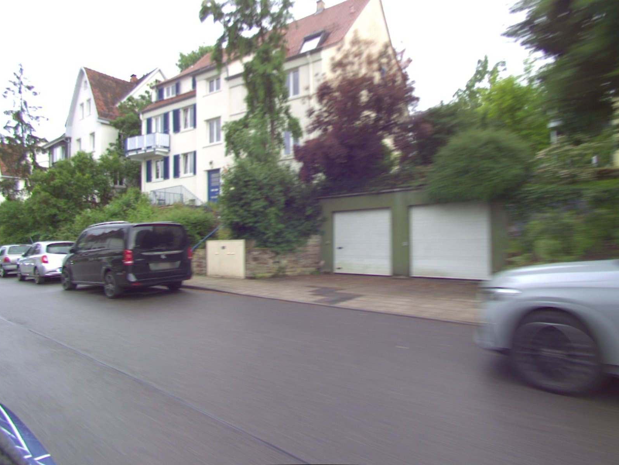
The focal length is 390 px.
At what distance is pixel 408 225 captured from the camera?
1212 centimetres

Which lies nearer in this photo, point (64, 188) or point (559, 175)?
point (559, 175)

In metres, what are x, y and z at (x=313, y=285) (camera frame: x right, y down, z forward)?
(0.12, 1.36, 10.16)

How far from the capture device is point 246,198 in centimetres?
1279

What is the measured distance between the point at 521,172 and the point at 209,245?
10088 millimetres

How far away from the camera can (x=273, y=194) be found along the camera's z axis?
13.5 meters

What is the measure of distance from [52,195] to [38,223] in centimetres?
206

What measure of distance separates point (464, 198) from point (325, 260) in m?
5.39

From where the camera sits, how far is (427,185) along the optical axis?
11363mm

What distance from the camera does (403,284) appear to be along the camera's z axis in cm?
975

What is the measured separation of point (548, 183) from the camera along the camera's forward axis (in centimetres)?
966

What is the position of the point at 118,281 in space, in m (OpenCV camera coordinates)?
(-4.65, 1.15, 9.51)

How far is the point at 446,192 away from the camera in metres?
10.8

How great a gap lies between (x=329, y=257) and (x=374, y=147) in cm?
424

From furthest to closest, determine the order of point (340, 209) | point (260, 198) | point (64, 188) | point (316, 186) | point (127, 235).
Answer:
point (64, 188) > point (316, 186) > point (340, 209) > point (260, 198) > point (127, 235)

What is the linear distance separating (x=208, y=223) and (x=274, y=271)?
5.39 metres

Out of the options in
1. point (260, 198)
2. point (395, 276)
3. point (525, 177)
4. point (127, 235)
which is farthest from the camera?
point (260, 198)

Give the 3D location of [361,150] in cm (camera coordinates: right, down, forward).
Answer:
(166, -252, 1223)

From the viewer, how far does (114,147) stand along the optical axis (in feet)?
107

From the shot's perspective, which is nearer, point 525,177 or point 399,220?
point 525,177

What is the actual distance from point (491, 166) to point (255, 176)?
7.11 m

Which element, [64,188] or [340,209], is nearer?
[340,209]

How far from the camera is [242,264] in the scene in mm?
12725
